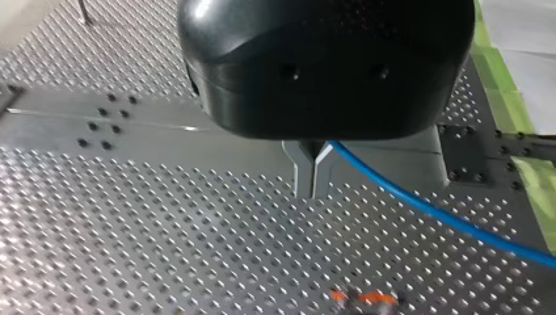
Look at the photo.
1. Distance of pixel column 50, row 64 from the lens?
Close to 604 mm.
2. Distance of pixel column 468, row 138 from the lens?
Close to 522 mm.
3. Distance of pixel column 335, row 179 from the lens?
Close to 473 mm.
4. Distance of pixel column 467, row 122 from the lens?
Close to 548 mm.
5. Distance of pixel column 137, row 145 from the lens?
Close to 498 mm.
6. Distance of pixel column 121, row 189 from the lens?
Close to 451 mm.
